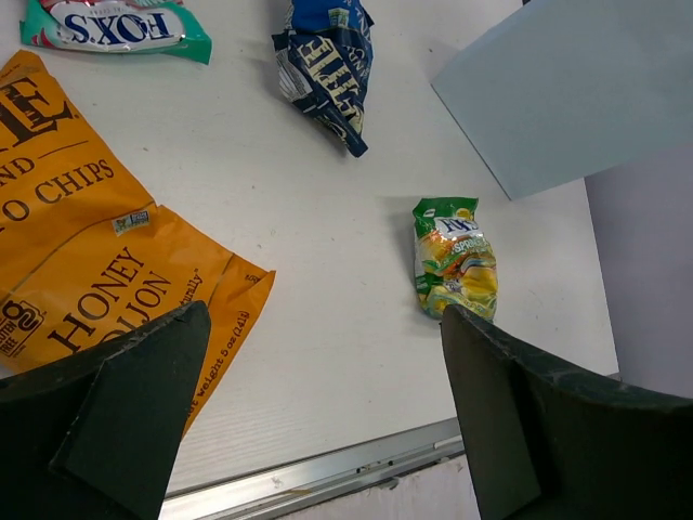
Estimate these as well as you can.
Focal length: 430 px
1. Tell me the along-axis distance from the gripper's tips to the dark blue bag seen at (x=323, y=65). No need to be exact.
About 0.32 metres
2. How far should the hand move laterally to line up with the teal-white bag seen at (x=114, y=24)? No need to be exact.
Left: 0.17 metres
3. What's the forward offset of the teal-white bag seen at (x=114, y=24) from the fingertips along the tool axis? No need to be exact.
About 0.26 metres
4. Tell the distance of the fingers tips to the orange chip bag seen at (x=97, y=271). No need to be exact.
About 0.19 metres
